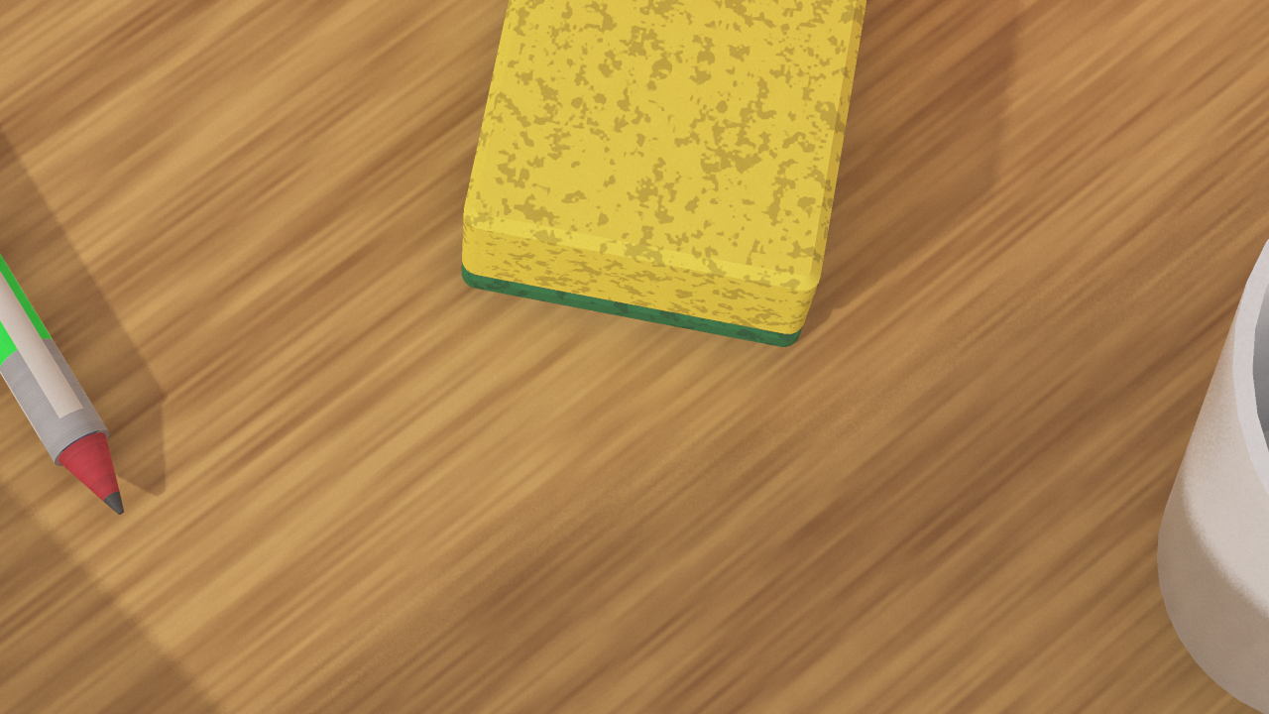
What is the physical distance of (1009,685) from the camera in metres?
0.52

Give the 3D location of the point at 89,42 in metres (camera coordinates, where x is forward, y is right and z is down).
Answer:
(0.552, -0.103, -0.059)

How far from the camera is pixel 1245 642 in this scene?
0.49 m

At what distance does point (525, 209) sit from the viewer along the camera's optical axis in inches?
20.17

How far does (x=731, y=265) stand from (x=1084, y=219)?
0.265 ft

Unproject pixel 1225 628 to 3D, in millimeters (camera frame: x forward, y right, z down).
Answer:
(494, 100, 46)

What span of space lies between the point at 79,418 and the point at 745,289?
0.392 feet

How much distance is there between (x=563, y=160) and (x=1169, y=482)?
12.7 centimetres

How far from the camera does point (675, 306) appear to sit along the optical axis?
53.1 centimetres

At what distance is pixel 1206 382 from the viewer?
1.788ft

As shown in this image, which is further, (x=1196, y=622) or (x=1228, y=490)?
(x=1196, y=622)

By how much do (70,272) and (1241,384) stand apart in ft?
0.72

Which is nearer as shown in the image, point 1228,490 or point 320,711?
point 1228,490

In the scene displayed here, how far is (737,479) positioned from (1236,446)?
0.12m

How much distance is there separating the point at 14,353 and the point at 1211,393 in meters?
0.21

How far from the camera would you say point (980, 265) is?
0.55 metres

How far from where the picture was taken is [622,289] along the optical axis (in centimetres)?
52.7

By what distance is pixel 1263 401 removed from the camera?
52.2cm

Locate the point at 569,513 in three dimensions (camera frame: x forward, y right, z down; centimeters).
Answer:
(52.8, -1.2, 2.8)

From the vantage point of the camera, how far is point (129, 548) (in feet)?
1.71

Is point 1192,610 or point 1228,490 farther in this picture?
point 1192,610
